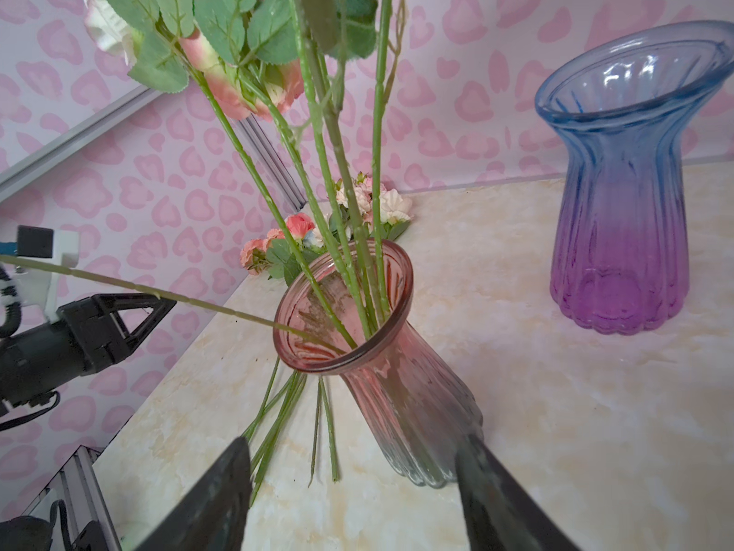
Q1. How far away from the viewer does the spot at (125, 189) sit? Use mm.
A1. 616

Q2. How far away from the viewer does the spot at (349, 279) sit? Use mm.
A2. 217

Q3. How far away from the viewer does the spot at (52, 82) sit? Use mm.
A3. 521

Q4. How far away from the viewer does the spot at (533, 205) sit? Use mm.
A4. 478

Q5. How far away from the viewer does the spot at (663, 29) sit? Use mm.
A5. 216

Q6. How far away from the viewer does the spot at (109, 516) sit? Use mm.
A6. 442

